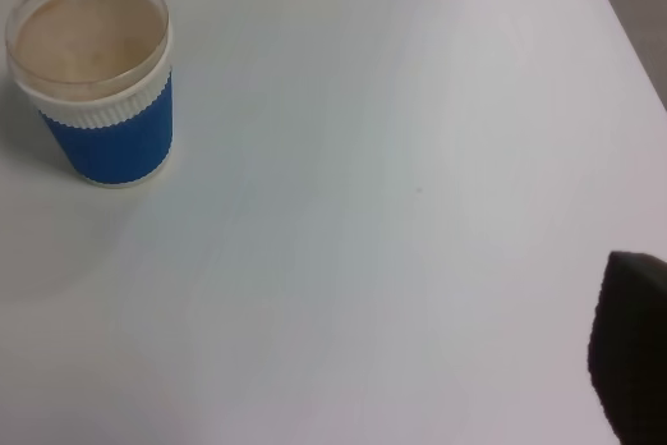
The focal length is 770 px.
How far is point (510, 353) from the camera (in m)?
0.343
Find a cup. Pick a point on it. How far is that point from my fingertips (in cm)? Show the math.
Where the fingertips would meet: at (285, 340), depth ≈ 12.0 cm
Cup: at (111, 124), depth ≈ 34.4 cm
Forward = object depth − fingertip depth = 34.4 − 12.0 = 22.4 cm
Right of the fingertips ≈ -6.9 cm
Down from the fingertips ≈ -3.9 cm
Total distance = √(forward² + right² + down²) = √(22.4² + (-6.9)² + (-3.9)²) = 23.8 cm
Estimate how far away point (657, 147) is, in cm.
41.1
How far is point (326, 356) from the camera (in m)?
0.343
